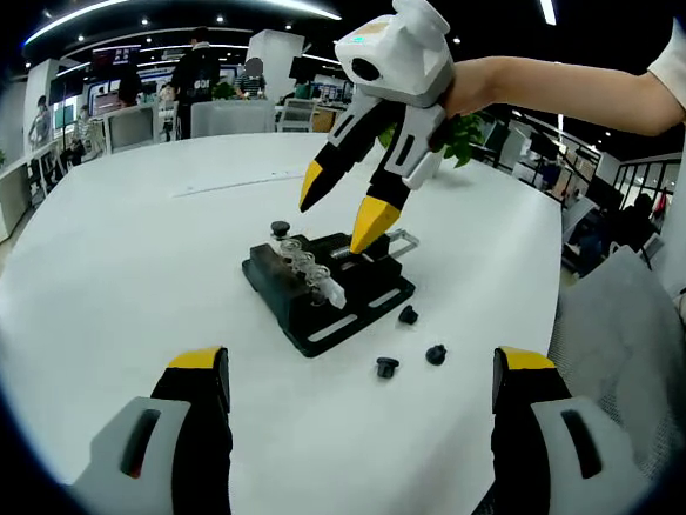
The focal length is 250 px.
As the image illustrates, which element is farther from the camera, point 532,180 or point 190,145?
point 532,180

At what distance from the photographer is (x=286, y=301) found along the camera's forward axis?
0.639 feet

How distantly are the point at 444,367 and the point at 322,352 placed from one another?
113 mm

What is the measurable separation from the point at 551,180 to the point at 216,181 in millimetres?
4934

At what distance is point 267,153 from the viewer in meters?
0.708

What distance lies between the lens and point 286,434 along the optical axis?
0.448 feet

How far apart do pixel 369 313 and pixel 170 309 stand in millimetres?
202

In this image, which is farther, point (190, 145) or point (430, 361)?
point (190, 145)

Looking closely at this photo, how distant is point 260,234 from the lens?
33.4 cm

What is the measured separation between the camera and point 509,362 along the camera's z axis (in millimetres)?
81

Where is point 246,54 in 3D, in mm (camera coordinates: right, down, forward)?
(-2328, -4575, 3919)

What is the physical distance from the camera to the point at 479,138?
2.165ft

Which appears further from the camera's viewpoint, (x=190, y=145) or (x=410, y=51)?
(x=190, y=145)

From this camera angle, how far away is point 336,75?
4.948m

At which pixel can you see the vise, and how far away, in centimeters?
[330, 283], 20.8 centimeters

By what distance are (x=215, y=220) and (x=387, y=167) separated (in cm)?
28.9

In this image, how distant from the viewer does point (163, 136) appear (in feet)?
7.323

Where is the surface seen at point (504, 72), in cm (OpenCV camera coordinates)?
(14.2, -16.4, 13.8)
